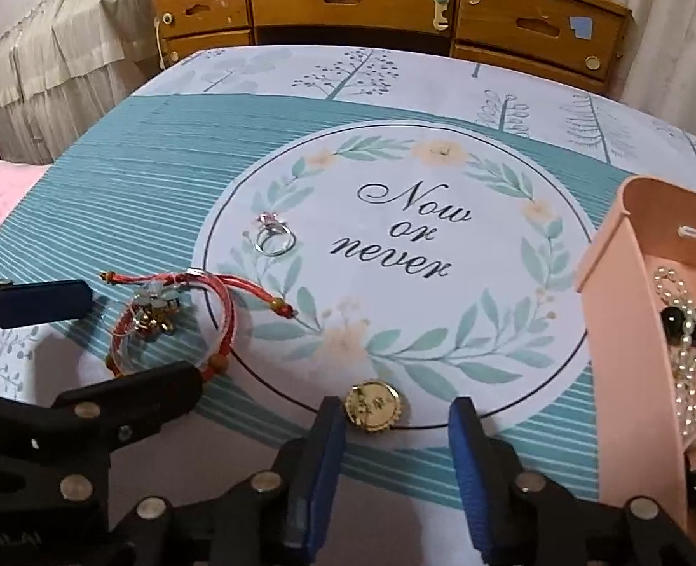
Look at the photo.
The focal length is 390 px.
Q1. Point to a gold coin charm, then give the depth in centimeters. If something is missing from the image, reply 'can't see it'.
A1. [375, 405], 12.7 cm

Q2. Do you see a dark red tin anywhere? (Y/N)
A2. N

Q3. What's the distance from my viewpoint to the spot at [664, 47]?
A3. About 36.9 cm

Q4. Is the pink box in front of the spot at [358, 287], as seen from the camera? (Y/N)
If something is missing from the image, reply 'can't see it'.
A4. Y

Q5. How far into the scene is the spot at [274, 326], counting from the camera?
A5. About 15.3 cm

